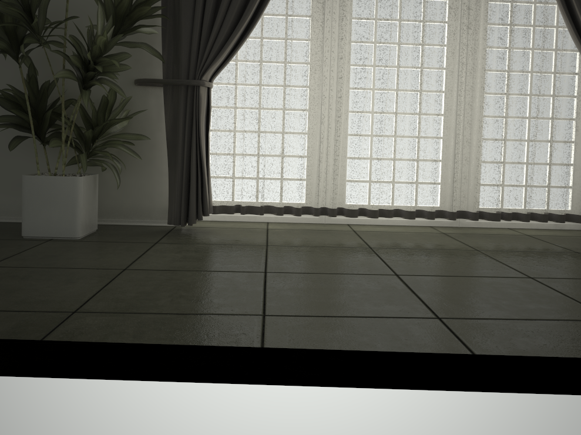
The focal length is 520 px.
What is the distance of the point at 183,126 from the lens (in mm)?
3210

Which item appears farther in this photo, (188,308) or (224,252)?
(224,252)

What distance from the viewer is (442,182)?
3.56m

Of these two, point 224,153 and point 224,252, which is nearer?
point 224,252

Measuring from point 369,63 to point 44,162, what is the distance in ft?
7.45

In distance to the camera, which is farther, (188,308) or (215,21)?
(215,21)

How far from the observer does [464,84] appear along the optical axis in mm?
3451

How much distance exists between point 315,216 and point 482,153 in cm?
120

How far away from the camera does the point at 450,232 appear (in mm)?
3618

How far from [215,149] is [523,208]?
2.11 meters

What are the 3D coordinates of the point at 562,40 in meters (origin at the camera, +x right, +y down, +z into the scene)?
(1.82, -1.18, 3.36)

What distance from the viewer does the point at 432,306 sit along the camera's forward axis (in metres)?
1.91

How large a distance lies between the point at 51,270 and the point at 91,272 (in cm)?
17

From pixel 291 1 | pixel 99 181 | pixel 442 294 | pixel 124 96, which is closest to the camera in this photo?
pixel 442 294

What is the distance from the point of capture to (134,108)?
3.42 meters

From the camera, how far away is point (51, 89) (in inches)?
124

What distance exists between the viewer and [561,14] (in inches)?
132

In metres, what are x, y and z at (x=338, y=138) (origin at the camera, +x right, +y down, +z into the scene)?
(0.32, -0.52, 3.40)

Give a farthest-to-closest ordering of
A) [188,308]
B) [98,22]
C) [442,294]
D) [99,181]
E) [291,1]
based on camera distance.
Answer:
1. [99,181]
2. [291,1]
3. [98,22]
4. [442,294]
5. [188,308]

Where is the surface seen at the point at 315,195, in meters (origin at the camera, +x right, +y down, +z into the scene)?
(0.17, -0.15, 3.48)

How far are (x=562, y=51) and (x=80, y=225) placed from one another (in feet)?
10.6

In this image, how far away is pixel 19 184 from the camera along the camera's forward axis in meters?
3.46

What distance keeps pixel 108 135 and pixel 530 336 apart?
111 inches
